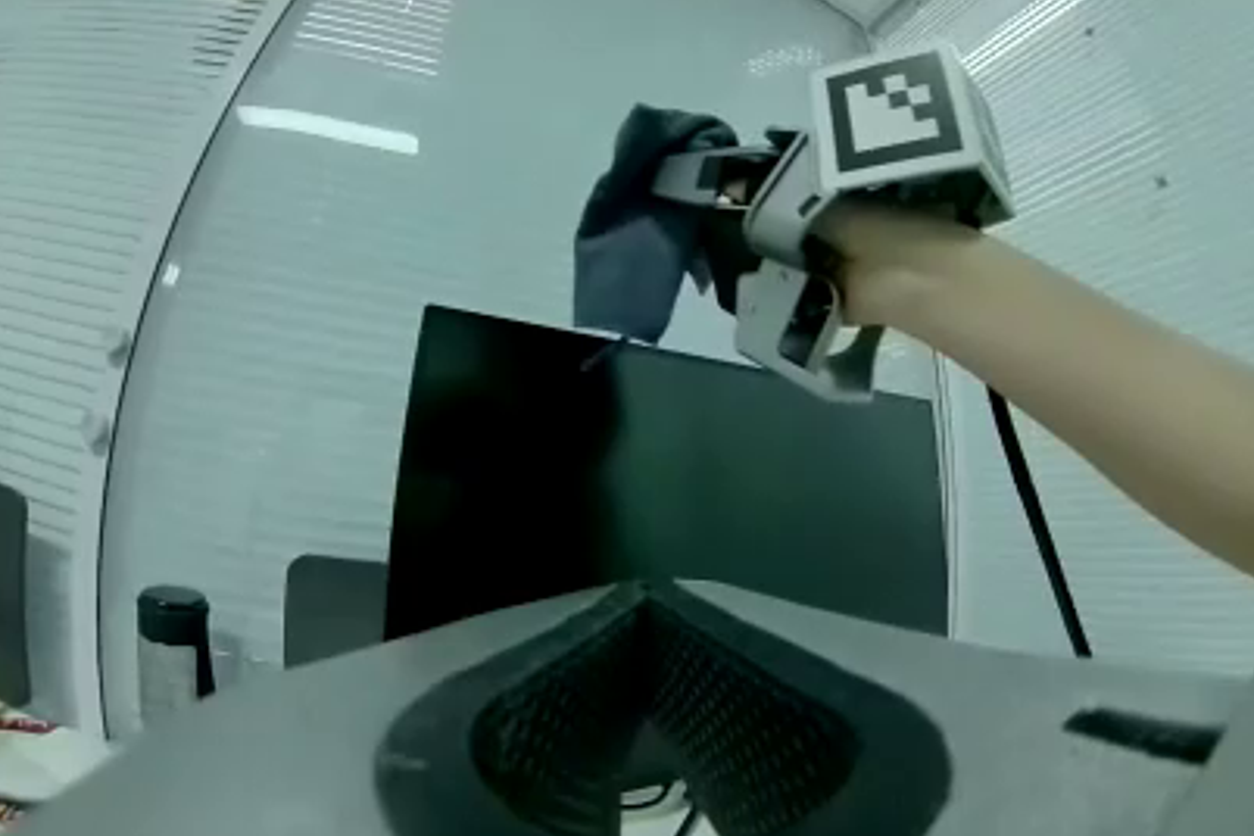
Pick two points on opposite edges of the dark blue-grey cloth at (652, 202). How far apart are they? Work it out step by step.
Actual size ≈ 14.3 cm
Opposite edges: (625, 334), (671, 110)
Size in the image = sqrt((671 - 625)^2 + (334 - 110)^2) = 229 px
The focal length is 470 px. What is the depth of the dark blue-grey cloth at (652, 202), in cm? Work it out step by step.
Depth = focal length * actual size / size in the image = 470 * 14.3 / 229 = 29.3 cm
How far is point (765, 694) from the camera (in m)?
0.07
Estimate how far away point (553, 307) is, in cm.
58.6
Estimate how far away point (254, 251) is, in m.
0.45
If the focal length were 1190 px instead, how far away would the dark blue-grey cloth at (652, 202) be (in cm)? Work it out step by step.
Depth = focal length * actual size / size in the image = 1190 * 14.3 / 229 = 74.3 cm
